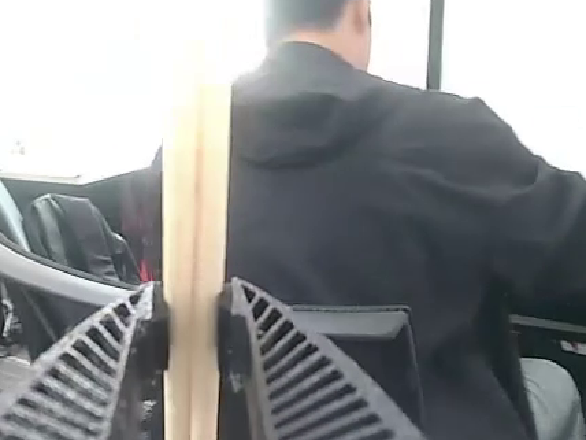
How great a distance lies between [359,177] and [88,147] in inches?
67.98

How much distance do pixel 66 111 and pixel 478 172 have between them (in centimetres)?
184.0

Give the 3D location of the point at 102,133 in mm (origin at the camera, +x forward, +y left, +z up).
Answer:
(2044, 642, 291)

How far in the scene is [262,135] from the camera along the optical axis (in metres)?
0.568

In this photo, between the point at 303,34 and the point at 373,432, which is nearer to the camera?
the point at 373,432

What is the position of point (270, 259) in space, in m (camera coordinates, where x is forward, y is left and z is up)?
(0.553, 0.020, -0.035)

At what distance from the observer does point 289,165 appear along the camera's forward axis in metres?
0.563

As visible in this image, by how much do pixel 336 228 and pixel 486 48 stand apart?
42.99 inches

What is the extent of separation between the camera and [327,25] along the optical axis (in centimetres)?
68.3

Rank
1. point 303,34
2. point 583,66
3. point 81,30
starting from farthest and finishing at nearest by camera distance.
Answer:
point 81,30 → point 583,66 → point 303,34

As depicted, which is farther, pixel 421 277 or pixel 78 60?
pixel 78 60

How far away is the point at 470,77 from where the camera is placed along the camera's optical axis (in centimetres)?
150.0

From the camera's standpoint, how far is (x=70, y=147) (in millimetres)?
2117

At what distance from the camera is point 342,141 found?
56.0 cm

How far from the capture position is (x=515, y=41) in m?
1.459

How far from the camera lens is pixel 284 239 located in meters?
0.555

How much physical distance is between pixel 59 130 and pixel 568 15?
159.4 cm

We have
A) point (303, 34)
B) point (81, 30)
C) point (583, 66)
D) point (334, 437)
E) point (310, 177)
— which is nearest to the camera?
point (334, 437)

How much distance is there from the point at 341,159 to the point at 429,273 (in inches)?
5.00

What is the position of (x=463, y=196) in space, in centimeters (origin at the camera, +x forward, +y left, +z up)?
(55.4, -14.7, 2.0)

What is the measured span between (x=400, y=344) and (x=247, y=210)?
0.188m

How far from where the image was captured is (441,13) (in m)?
1.348

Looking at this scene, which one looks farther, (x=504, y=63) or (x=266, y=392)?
(x=504, y=63)
